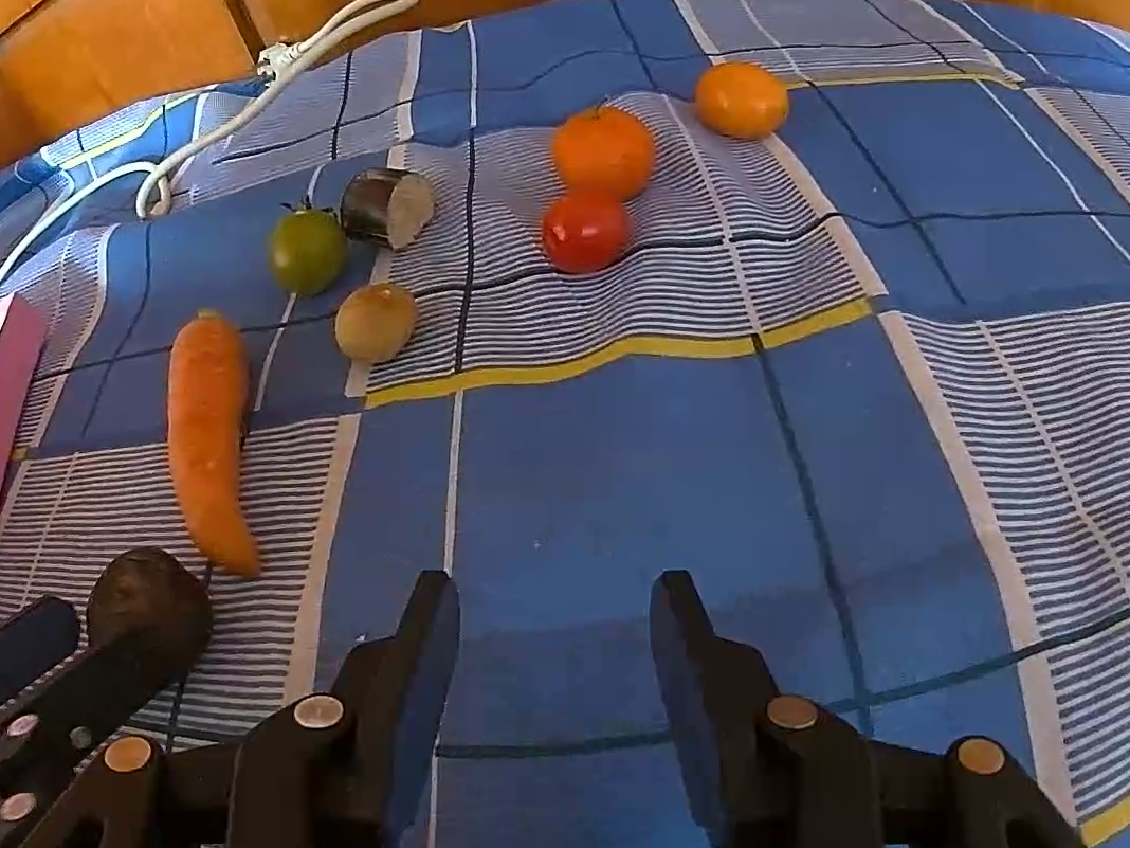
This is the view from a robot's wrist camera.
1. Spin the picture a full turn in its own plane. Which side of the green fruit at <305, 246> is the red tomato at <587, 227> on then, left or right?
right
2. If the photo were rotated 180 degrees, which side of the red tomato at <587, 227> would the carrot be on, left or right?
right
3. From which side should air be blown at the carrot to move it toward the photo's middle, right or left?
left
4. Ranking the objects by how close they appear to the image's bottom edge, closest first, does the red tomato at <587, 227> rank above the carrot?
no
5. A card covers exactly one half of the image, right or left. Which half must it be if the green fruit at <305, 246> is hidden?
left
